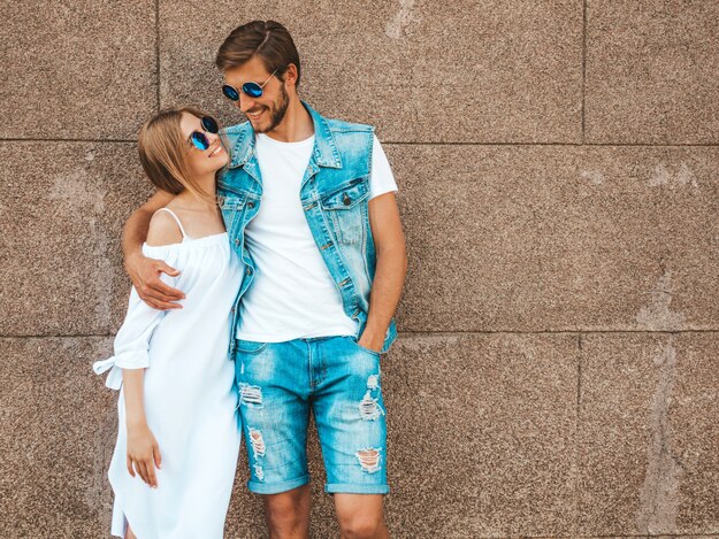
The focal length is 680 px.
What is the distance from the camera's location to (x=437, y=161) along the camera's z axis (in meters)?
3.34

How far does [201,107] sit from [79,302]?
1116 mm

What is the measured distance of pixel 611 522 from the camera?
3.45 meters

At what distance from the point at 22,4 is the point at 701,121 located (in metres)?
3.38

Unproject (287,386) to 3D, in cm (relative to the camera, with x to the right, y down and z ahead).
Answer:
(-27, 43, 250)

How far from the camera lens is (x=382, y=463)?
2516 millimetres

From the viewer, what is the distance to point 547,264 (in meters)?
3.39

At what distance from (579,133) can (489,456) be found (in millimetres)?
1682

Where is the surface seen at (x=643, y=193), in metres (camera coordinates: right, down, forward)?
(1.43, -0.38, 3.41)

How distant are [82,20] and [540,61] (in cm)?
223

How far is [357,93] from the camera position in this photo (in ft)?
10.8

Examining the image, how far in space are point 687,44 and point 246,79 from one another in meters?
2.30

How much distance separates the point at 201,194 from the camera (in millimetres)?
2569

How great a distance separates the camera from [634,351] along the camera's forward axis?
343cm

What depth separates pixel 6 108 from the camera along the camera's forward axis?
322cm

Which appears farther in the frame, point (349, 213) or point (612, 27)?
point (612, 27)

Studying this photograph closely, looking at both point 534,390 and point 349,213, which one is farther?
point 534,390

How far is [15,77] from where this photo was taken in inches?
127

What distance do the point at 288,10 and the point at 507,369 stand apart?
2064 mm

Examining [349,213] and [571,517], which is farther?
[571,517]

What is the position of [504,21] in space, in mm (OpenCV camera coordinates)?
(717, -1229, 3347)
